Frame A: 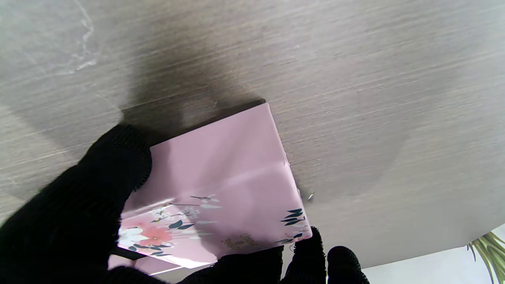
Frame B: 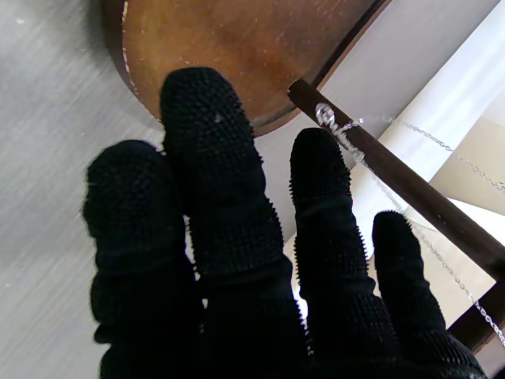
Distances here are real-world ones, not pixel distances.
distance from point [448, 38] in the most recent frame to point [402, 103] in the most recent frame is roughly 7.8 cm
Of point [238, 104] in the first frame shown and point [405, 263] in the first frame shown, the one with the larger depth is point [405, 263] in the first frame shown.
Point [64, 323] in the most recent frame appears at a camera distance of 25.8 cm.
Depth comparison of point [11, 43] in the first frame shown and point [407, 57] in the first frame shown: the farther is point [407, 57] in the first frame shown.
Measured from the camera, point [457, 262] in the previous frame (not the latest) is 43.1 cm away.
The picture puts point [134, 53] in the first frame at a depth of 7.3 cm.
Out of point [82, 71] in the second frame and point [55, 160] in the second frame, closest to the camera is point [82, 71] in the second frame.
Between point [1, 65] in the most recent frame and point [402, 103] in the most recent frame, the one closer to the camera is point [1, 65] in the most recent frame.
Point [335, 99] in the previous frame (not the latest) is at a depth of 10.0 cm.
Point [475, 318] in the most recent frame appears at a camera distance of 13.6 cm.
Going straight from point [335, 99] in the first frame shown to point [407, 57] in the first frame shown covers 3.2 cm.
